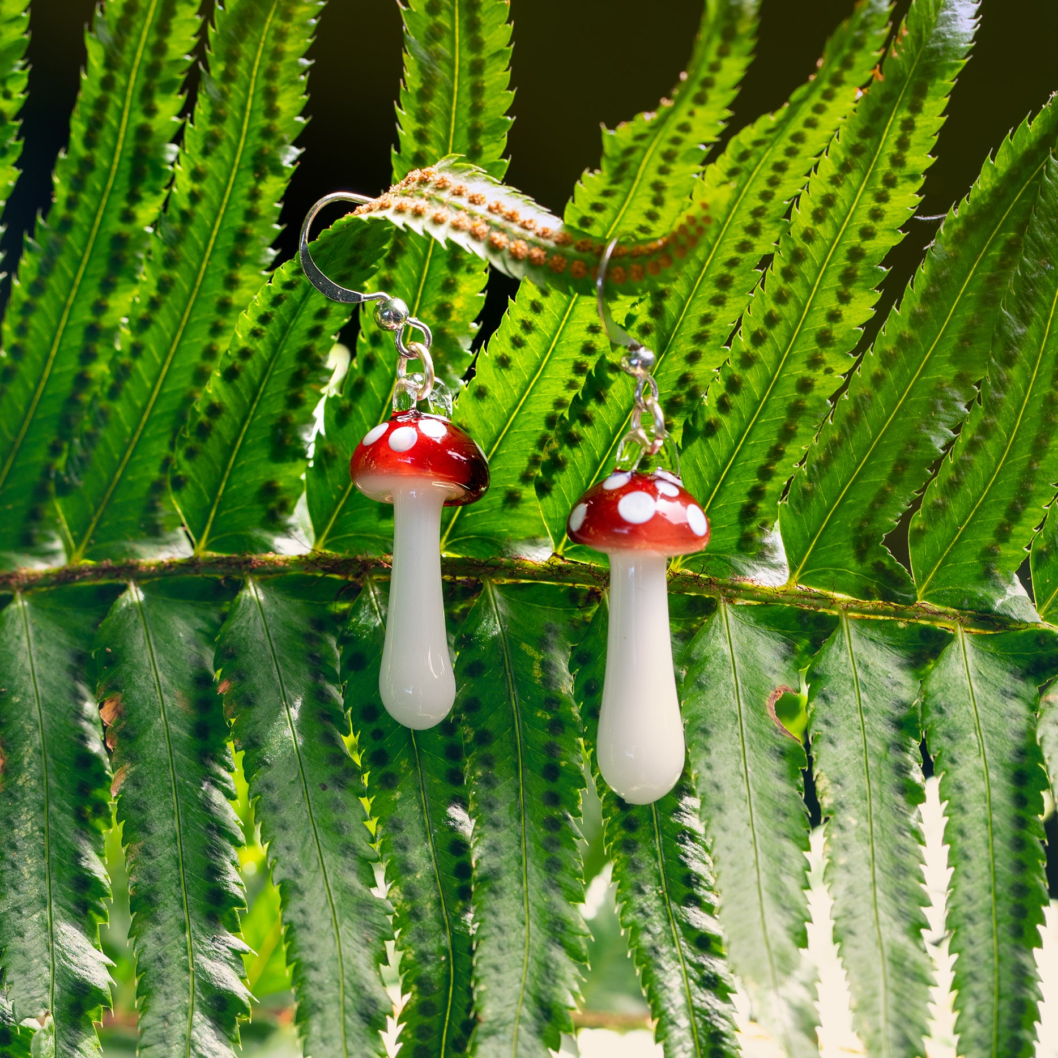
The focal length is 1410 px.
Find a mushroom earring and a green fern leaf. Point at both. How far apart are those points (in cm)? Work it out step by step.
Mushroom earring: at (639, 592), depth ≈ 12.4 cm
Green fern leaf: at (265, 402), depth ≈ 14.2 cm
Gap across the image ≈ 4.1 cm
Depth gap = 14.2 - 12.4 = 1.8 cm
Distance = sqrt(gap across the image^2 + depth gap^2) = sqrt(4.1^2 + 1.8^2) = 4.5 cm
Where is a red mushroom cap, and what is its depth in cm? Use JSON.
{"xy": [639, 515], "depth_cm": 12.0}
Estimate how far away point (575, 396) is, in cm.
14.0
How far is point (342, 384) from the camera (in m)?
0.14
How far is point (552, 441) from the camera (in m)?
0.14
